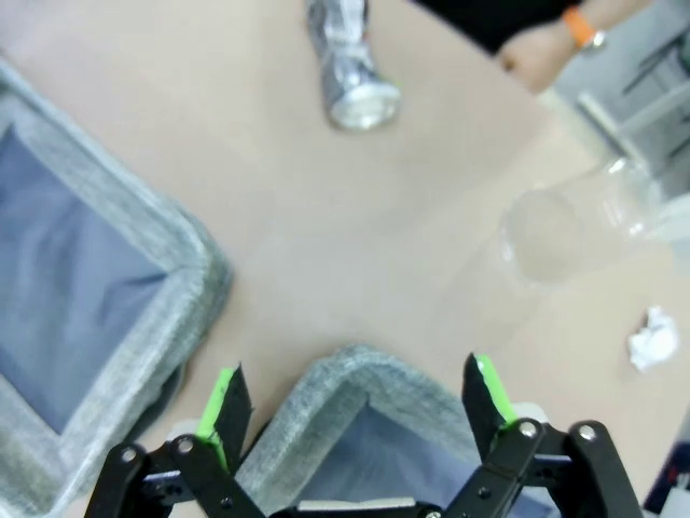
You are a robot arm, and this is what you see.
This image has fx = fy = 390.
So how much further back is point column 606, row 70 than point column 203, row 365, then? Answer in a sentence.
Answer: Taking point column 203, row 365 as the reference, point column 606, row 70 is farther away by 42.2 inches.
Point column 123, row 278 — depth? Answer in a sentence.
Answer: The distance from the camera to point column 123, row 278 is 9.6 inches.
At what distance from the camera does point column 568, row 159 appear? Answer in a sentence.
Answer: Measured from the camera, point column 568, row 159 is 12.7 inches away.
